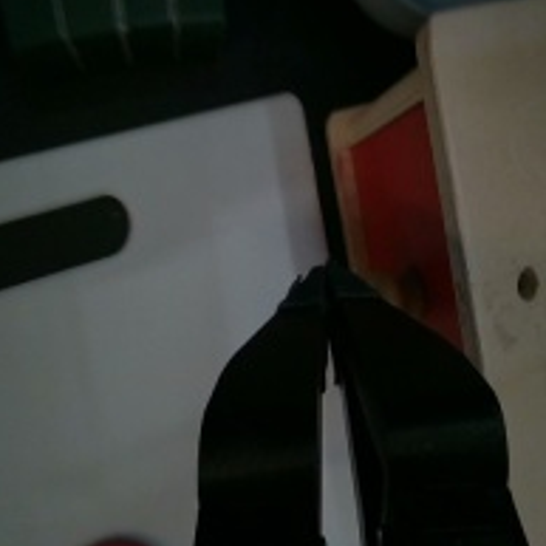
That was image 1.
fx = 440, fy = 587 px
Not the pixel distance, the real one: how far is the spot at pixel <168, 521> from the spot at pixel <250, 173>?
Going straight from the spot at pixel <168, 521> to the spot at pixel <250, 173> covers 13.3 centimetres.
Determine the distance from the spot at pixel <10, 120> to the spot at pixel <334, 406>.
The spot at pixel <10, 120> and the spot at pixel <334, 406> are 18.6 centimetres apart.
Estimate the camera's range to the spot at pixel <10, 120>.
The photo places the spot at pixel <10, 120> at a depth of 19.6 centimetres.
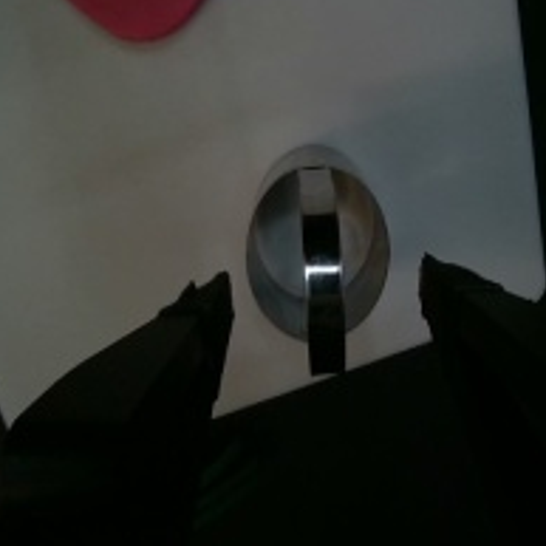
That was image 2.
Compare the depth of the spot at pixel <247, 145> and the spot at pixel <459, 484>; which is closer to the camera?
Out of the spot at pixel <247, 145> and the spot at pixel <459, 484>, closest to the camera is the spot at pixel <247, 145>.
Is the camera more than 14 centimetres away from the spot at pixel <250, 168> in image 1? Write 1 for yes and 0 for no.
1
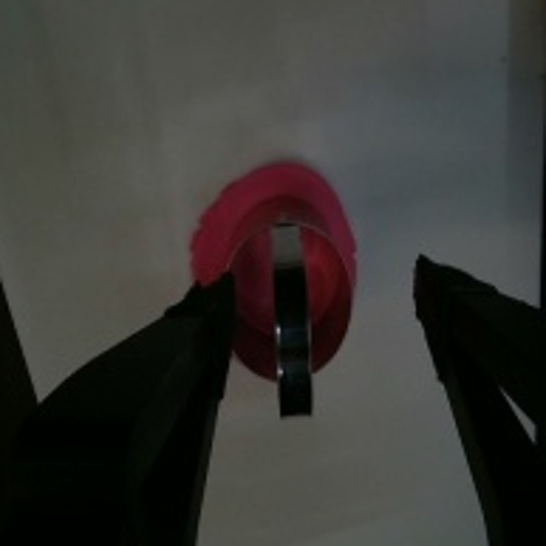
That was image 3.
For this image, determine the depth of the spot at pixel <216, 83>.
The distance between the lens and the spot at pixel <216, 83> is 21.3 centimetres.
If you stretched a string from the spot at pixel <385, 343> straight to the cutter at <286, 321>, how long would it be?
Taking depth into account, the spot at pixel <385, 343> and the cutter at <286, 321> are 10.6 centimetres apart.
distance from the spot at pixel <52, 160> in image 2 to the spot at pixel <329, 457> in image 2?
Between the spot at pixel <52, 160> in image 2 and the spot at pixel <329, 457> in image 2, the distance is 18.0 centimetres.
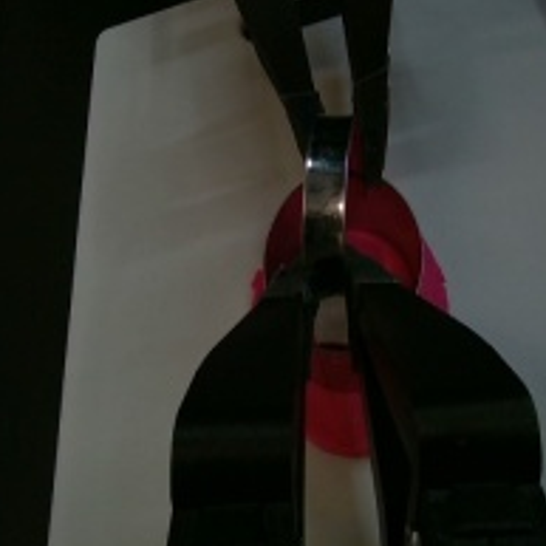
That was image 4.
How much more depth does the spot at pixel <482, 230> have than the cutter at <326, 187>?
The camera's distance to the spot at pixel <482, 230> is greater than its distance to the cutter at <326, 187> by 7.2 centimetres.
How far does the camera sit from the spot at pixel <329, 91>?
The range from the camera to the spot at pixel <329, 91> is 24.8 centimetres.
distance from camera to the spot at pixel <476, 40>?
From the viewpoint of this photo, the spot at pixel <476, 40> is 23.5 centimetres away.
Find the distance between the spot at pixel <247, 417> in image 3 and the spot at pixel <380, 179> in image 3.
The direct distance between the spot at pixel <247, 417> in image 3 and the spot at pixel <380, 179> in image 3 works out to 12.9 centimetres.
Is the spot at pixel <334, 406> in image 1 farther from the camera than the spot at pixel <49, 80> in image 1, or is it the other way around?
Between the spot at pixel <334, 406> in image 1 and the spot at pixel <49, 80> in image 1, the object deeper in the scene is the spot at pixel <334, 406> in image 1.
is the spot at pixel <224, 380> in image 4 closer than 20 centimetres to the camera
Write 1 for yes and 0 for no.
1
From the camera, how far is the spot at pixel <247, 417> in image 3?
Looking through the camera, the spot at pixel <247, 417> in image 3 is about 26.8 centimetres away.
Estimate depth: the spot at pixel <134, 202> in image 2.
In camera coordinates, the spot at pixel <134, 202> in image 2 has a depth of 21.6 centimetres.
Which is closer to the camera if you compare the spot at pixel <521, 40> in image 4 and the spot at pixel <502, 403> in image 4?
Between the spot at pixel <521, 40> in image 4 and the spot at pixel <502, 403> in image 4, the one that comes first in depth is the spot at pixel <502, 403> in image 4.
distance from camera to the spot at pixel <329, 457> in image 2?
Measured from the camera, the spot at pixel <329, 457> in image 2 is 24.3 centimetres away.
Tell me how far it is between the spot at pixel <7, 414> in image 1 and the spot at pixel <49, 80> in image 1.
The vector from the spot at pixel <7, 414> in image 1 to the spot at pixel <49, 80> in image 1 has a length of 11.1 centimetres.
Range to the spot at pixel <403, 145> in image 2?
The depth of the spot at pixel <403, 145> in image 2 is 20.1 centimetres.
